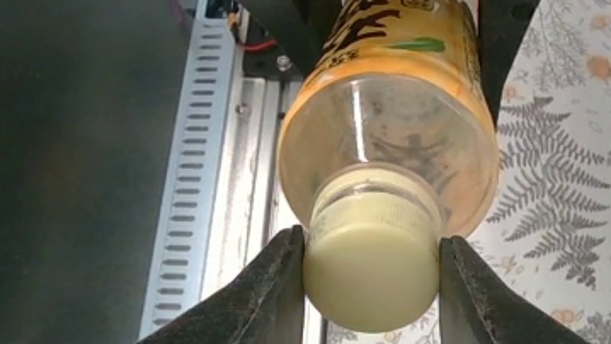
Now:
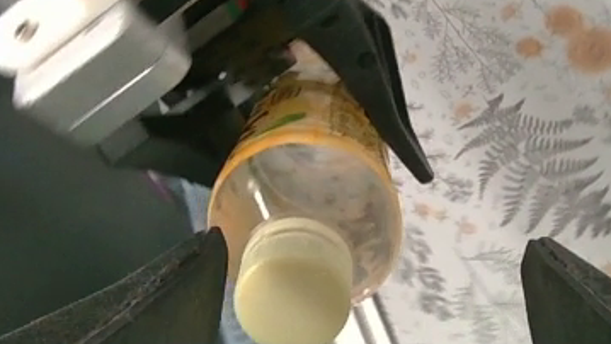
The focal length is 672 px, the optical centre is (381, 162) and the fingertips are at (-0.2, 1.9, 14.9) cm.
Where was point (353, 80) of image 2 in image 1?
[494, 23]
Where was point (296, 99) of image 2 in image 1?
[434, 16]
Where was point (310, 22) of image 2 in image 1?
out of view
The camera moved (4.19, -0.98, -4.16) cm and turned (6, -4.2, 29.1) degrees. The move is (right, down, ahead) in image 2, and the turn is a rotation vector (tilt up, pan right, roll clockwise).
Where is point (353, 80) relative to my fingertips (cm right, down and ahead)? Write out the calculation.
Same point in image 1: (494, 23)
Lens distortion: small
Without the rotation = (494, 23) rotated by (-6, 4.2, -29.1) degrees = (476, 42)
Shift in x = 476 - 353 = 123 px
Pixels from centre = 476 - 381 = 95 px
Depth = (focal length * move right - pixels from centre * move ahead) / shift = (672 * 4.19 - 95 * (-4.16)) / 123 = (2815.68 - (-395.2)) / 123 = 3210.88 / 123 = 26.1 cm
Right of the camera = (x - centre x) * depth / focal length = (353 - 381) * 26.1 / 672 = -1.1 cm
Down from the camera = (y - centre y) * depth / focal length = (80 - 162) * 26.1 / 672 = -3.2 cm
Offset = (right, down, depth) - fingertips = (-1.1, -3.2, 26.1) - (-0.2, 1.9, 14.9) = (-0.9, -5.1, 11.2) cm
Between the fingers? no
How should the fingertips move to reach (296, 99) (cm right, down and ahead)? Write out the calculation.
Same point in image 1: (434, 16)
Lens distortion: small
Without the rotation = (434, 16) rotated by (-6, 4.2, -29.1) degrees = (421, 66)
Shift in x = 421 - 296 = 125 px
Pixels from centre = 421 - 381 = 40 px
Depth = (focal length * move right - pixels from centre * move ahead) / shift = (672 * 4.19 - 40 * (-4.16)) / 125 = (2815.68 - (-166.4)) / 125 = 2982.08 / 125 = 23.9 cm
Right of the camera = (x - centre x) * depth / focal length = (296 - 381) * 23.9 / 672 = -3.0 cm
Down from the camera = (y - centre y) * depth / focal length = (99 - 162) * 23.9 / 672 = -2.2 cm
Offset = (right, down, depth) - fingertips = (-3.0, -2.2, 23.9) - (-0.2, 1.9, 14.9) = (-2.8, -4.1, 9.0) cm
Between the fingers? no
